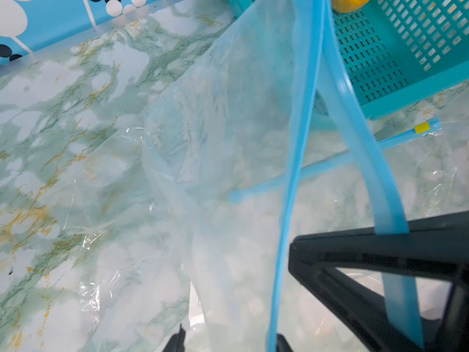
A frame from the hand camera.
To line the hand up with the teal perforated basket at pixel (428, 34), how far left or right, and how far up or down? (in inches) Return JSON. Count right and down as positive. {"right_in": 10.6, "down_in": -4.1}
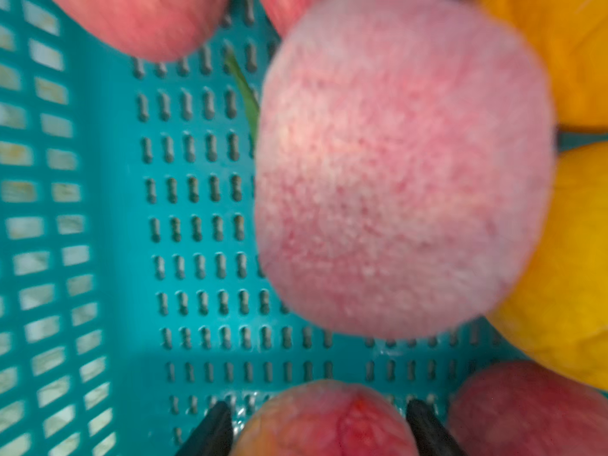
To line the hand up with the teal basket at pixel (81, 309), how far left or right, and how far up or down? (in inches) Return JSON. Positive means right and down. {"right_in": -3.3, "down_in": -0.9}
